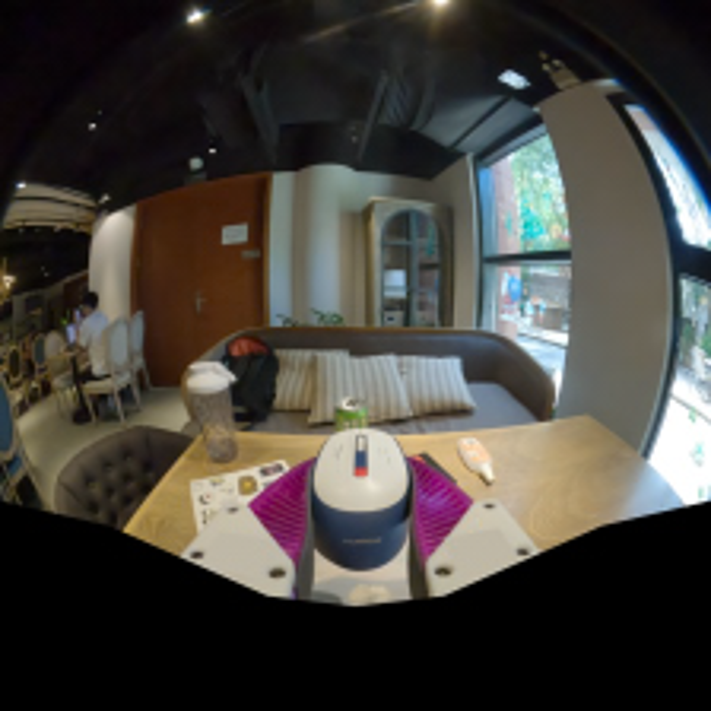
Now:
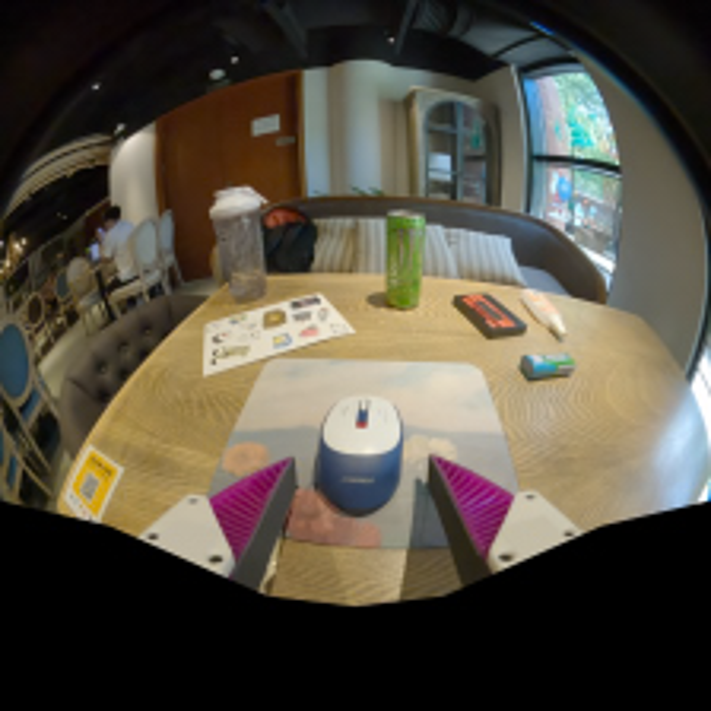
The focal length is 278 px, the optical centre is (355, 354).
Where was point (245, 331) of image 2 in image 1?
[225, 495]
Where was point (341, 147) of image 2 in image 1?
[302, 265]
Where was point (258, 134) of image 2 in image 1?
[227, 244]
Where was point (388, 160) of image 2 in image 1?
[347, 278]
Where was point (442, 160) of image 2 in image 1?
[397, 276]
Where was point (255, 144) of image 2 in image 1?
[224, 254]
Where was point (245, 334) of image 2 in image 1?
[226, 499]
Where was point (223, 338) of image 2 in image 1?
[208, 499]
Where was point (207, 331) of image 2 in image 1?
[193, 490]
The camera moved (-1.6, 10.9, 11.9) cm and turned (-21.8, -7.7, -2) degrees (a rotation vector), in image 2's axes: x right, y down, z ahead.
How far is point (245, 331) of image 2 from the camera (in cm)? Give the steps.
Same point in image 1: (225, 495)
Lens distortion: too large to triangulate
Depth by eye ≈ 40.9 cm
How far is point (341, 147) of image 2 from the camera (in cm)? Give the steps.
Same point in image 1: (302, 265)
Lens distortion: too large to triangulate
Depth by eye ≈ 221.7 cm
